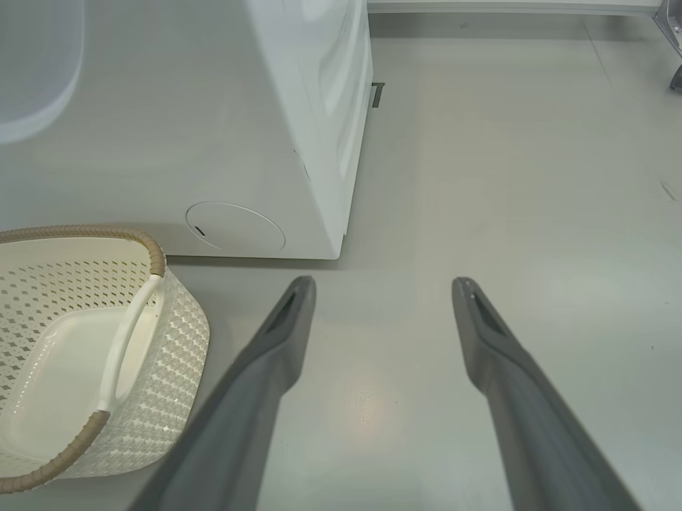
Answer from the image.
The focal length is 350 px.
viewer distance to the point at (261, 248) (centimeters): 42
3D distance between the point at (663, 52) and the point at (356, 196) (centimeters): 69
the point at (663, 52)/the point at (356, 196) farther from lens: point at (663, 52)
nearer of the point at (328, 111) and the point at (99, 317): point at (328, 111)
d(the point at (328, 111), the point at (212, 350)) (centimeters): 29
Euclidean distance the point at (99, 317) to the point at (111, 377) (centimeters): 26
